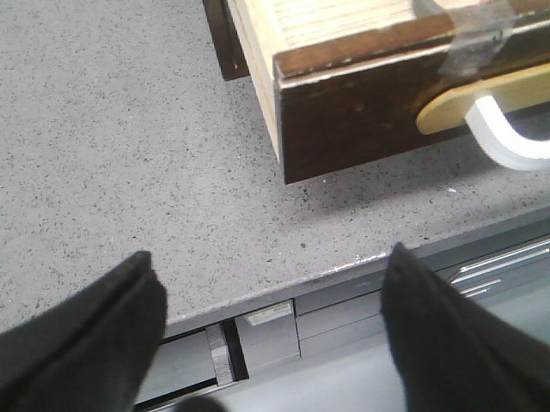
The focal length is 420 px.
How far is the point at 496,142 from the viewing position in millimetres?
155

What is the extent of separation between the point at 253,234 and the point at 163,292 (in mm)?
186

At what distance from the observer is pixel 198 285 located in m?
0.28

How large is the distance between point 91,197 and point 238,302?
0.14m

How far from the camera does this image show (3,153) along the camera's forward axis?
1.119 ft

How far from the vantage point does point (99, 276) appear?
0.29 m

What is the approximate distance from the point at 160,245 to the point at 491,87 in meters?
0.23

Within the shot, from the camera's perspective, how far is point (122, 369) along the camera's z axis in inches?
3.63

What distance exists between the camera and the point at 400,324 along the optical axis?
0.342 ft

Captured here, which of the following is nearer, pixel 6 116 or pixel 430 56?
pixel 430 56

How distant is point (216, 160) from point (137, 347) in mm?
235

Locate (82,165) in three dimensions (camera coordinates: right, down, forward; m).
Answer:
(-0.151, -0.017, 0.331)

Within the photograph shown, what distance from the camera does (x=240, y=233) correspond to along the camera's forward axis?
29.7cm

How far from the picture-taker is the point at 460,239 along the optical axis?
0.30m

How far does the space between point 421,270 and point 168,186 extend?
0.818 feet

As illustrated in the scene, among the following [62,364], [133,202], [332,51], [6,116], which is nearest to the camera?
[62,364]

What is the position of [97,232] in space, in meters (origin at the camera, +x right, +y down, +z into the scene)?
(-0.128, 0.033, 0.305)

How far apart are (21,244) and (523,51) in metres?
0.32

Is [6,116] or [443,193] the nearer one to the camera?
[443,193]

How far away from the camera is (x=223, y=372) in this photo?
45.9cm

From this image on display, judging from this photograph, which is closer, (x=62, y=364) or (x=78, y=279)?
(x=62, y=364)

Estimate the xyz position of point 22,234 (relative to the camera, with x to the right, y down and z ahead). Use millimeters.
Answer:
(-183, 35, 308)

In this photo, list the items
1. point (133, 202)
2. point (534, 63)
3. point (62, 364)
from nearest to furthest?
1. point (62, 364)
2. point (534, 63)
3. point (133, 202)
